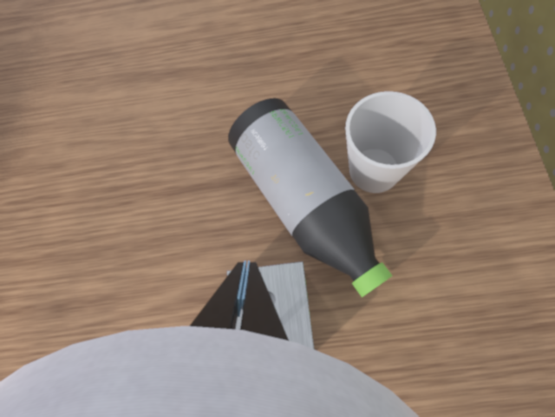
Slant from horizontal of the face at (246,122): 24°
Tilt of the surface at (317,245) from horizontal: 56°
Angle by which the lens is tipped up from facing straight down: 20°
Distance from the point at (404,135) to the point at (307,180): 106 mm
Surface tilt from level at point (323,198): 1°
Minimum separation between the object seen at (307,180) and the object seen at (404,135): 12 mm
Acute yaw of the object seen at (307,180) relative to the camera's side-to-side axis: 57°
